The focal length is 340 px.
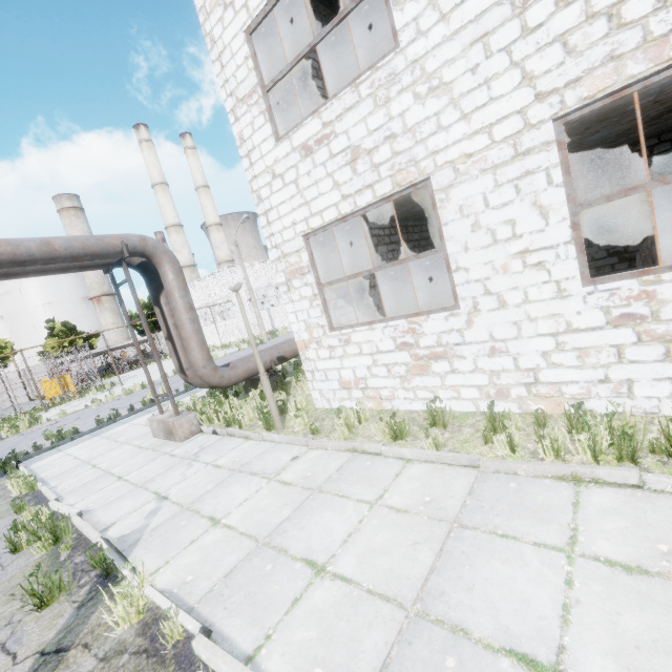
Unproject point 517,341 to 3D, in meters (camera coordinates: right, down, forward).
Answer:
(2.72, 0.09, 5.05)

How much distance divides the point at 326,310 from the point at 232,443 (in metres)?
3.61

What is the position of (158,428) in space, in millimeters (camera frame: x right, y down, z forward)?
(-4883, 2550, 9219)

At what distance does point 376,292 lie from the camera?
1041 cm

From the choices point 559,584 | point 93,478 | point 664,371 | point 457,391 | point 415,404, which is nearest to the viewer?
point 559,584

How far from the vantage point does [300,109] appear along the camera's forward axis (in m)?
8.78

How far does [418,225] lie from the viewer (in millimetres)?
13297

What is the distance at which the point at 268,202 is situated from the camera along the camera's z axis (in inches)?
289

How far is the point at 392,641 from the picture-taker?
8.28ft

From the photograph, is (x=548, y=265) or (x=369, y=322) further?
(x=369, y=322)

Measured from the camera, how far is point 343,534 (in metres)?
3.75

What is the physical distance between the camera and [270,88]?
6.58 meters

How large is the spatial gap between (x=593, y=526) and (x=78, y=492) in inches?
353

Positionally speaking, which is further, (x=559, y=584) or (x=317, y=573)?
(x=317, y=573)

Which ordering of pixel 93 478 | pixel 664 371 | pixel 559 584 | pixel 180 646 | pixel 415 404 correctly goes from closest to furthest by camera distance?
pixel 559 584
pixel 180 646
pixel 664 371
pixel 415 404
pixel 93 478

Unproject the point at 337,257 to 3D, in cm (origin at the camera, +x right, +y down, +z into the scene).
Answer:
(4, -214, 917)

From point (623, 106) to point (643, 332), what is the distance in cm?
477

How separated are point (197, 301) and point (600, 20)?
132 ft

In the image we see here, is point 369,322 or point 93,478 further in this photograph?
point 93,478

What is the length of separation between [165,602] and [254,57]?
8624mm

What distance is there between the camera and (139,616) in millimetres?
3381

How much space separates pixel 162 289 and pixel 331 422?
6376 millimetres

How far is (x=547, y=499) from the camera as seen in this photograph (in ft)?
11.3
